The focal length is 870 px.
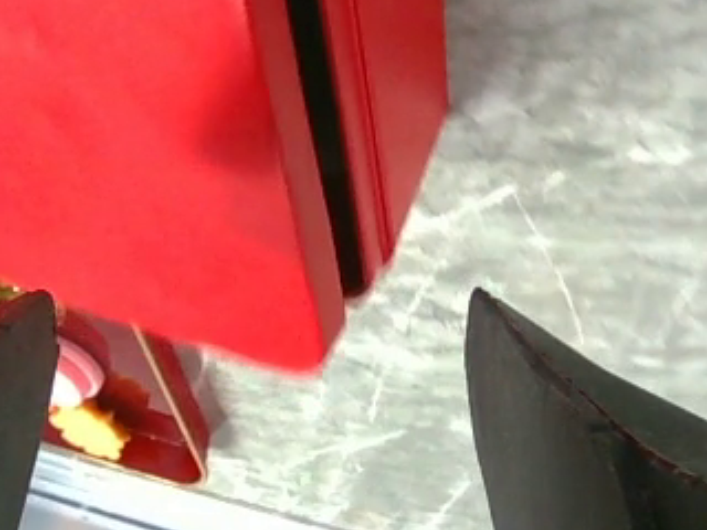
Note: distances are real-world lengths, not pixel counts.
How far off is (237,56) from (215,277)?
0.058 metres

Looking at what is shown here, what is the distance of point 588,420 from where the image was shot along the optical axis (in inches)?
3.66

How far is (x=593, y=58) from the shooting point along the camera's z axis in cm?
20.7

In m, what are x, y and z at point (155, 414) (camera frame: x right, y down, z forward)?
(-0.099, 0.074, 0.434)

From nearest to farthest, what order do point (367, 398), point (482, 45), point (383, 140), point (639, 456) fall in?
point (639, 456)
point (383, 140)
point (482, 45)
point (367, 398)

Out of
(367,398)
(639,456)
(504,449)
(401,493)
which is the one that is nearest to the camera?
(639,456)

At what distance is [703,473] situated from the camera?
0.077 meters

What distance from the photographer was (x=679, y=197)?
0.231 meters

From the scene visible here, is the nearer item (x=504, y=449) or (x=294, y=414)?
(x=504, y=449)

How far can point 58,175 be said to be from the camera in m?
0.174

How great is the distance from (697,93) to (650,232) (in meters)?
0.049

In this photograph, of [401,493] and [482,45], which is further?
[401,493]

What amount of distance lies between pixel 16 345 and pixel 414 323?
0.198m

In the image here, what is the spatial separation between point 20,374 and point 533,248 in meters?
0.170

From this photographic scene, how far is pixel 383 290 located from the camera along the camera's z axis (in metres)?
0.302

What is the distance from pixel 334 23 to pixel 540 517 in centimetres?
8.7

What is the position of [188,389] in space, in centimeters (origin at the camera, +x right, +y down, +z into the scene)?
(-7.7, 5.7, 40.2)

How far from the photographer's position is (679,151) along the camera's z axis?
0.220 metres

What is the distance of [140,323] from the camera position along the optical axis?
0.205 meters

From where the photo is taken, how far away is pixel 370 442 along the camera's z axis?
1.281 ft

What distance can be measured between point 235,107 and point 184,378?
27.7 centimetres

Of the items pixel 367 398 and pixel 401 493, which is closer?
pixel 367 398

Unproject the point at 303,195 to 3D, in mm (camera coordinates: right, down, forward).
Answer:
(-9, -13, 155)
